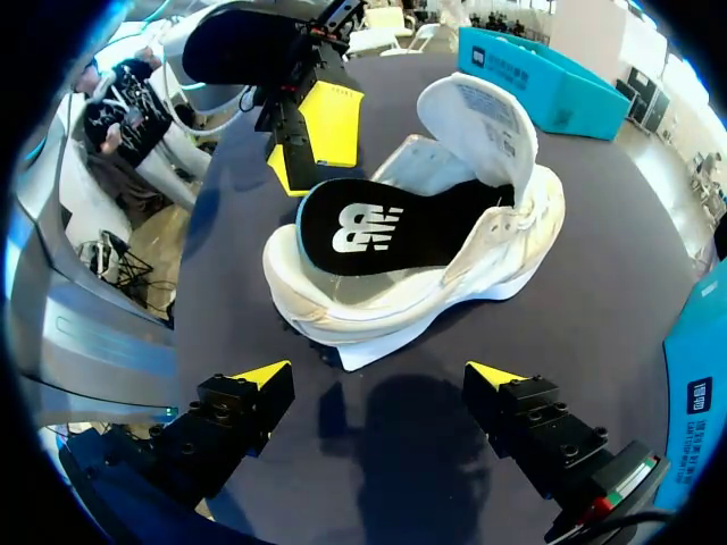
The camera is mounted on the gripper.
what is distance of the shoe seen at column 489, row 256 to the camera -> It's 12.2 cm away.
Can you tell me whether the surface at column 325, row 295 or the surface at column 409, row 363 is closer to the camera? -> Should be the surface at column 325, row 295.
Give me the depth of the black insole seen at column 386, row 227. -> 15.1 cm, roughly.
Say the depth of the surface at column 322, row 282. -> I'd estimate 12.1 cm.
